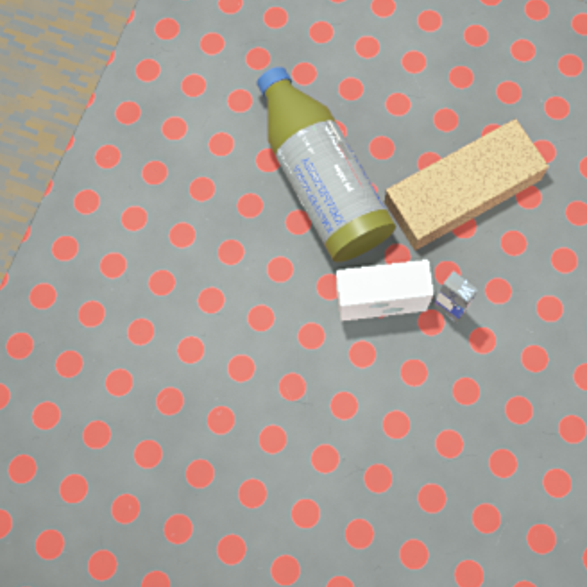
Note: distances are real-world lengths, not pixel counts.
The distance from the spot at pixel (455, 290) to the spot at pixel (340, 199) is 12.5 centimetres.
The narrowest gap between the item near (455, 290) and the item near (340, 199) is 6.7 centimetres.
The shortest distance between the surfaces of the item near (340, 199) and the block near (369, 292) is 1.8 centimetres.
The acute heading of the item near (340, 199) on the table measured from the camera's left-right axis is 63°.
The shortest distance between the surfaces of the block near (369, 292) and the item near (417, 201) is 2.6 centimetres.
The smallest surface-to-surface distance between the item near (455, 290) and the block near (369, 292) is 0.7 centimetres.
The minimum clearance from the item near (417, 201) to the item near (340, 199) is 0.8 centimetres.
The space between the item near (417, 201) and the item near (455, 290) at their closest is 4.7 centimetres.
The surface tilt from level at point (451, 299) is 89°.
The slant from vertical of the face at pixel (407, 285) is 90°.
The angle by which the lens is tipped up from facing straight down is 14°.
